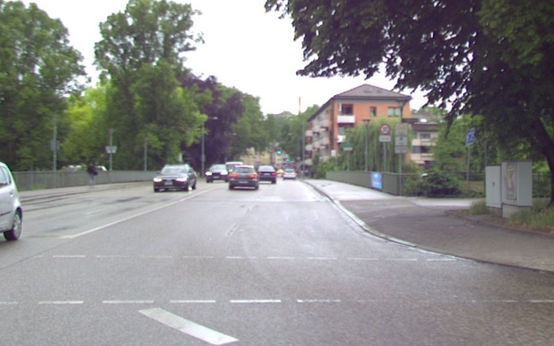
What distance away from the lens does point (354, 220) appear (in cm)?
1691

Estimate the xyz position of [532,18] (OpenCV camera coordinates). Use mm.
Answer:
(5049, -2973, 12386)

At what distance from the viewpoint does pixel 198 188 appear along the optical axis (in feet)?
104

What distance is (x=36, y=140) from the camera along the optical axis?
7056 cm

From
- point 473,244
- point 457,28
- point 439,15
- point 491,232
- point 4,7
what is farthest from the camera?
point 4,7

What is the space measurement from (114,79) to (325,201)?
194ft

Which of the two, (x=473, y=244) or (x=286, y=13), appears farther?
(x=286, y=13)

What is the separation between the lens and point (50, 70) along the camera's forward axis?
71530 mm

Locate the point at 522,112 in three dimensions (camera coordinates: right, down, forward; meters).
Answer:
(5.89, -1.43, 15.14)

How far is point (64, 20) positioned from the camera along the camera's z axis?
8010 cm

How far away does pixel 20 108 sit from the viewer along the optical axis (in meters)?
71.1

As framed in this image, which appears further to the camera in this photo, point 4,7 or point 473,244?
point 4,7

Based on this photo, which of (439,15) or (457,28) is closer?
(439,15)

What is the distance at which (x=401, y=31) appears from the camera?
17741 millimetres

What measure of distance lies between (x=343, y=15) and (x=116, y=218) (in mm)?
6837

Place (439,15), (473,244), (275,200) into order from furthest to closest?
(275,200) → (439,15) → (473,244)

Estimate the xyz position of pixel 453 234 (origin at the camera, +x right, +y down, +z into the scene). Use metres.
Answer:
(3.70, 1.25, 13.33)

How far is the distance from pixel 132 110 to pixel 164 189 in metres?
48.6

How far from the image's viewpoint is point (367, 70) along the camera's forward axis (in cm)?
1688

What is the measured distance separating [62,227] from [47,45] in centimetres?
6391

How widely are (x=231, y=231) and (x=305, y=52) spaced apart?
19.7 ft

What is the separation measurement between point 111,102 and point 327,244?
7108 centimetres

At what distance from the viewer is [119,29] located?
76.7 meters
